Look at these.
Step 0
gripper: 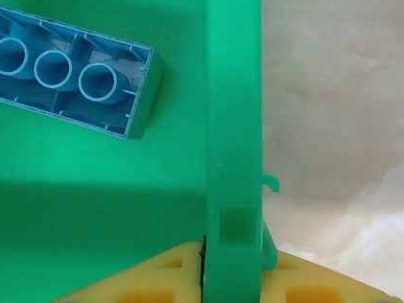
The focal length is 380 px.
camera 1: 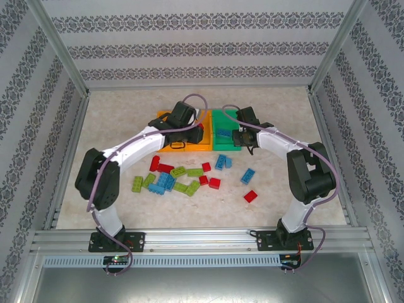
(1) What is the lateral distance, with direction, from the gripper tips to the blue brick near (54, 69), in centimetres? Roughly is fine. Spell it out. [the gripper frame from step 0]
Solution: Left: six centimetres.
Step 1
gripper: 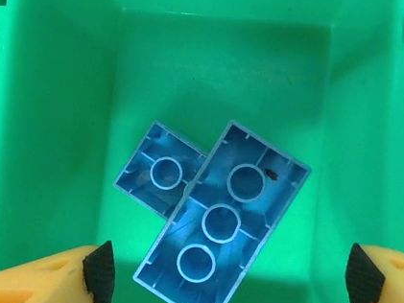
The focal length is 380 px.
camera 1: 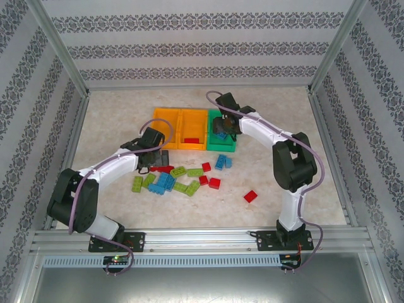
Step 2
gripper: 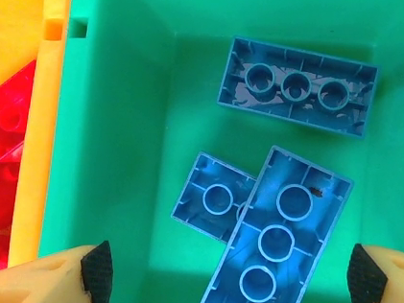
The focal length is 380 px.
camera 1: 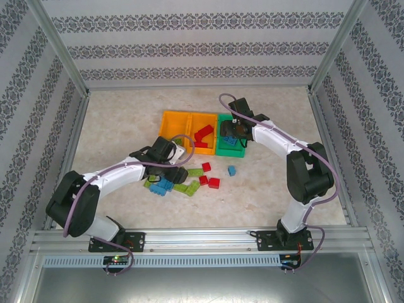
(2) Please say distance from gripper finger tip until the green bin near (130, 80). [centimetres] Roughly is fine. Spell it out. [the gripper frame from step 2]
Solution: Eight centimetres.
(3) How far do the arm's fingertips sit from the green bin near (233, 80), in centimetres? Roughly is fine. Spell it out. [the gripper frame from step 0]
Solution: Five centimetres.
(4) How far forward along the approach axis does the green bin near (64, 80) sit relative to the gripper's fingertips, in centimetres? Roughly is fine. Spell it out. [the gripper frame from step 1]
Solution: Six centimetres.
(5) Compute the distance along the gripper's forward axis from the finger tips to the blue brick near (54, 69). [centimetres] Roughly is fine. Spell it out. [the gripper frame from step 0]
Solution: Six centimetres.
